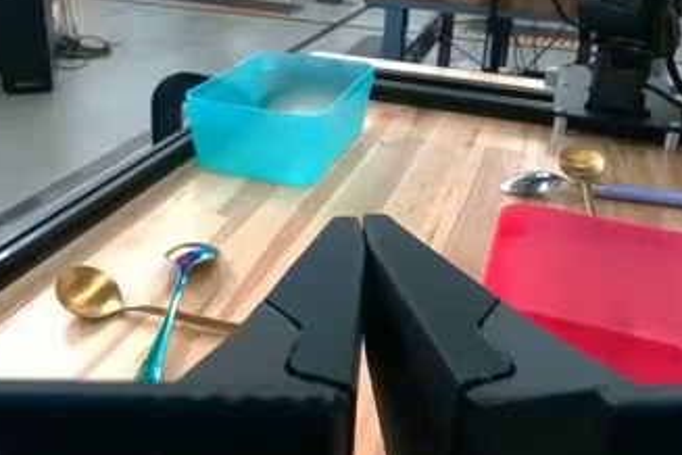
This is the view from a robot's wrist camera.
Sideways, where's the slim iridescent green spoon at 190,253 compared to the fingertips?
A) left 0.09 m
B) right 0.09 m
A) left 0.09 m
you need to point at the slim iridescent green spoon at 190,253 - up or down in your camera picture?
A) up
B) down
B) down
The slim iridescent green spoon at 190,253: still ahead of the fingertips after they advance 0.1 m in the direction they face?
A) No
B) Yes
B) Yes
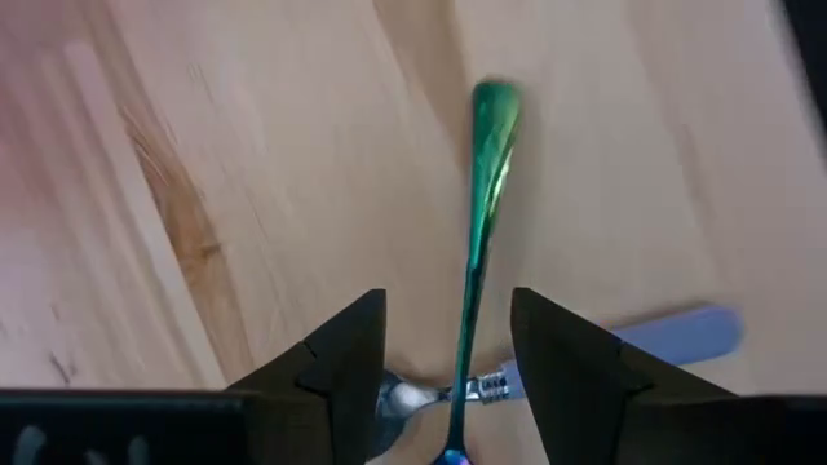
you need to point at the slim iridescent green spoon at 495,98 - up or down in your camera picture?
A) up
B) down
A) up
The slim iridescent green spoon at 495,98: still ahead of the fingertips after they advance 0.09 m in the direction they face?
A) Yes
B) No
B) No
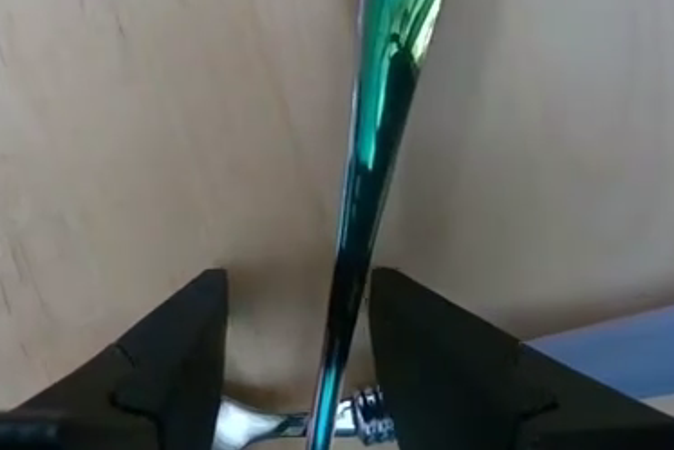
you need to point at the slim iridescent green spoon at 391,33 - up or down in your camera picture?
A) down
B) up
B) up
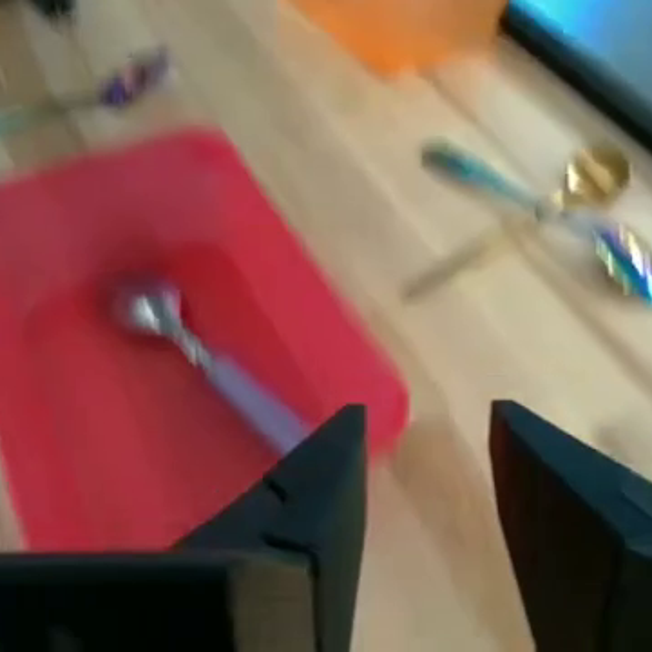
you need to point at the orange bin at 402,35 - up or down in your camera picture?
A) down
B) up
B) up
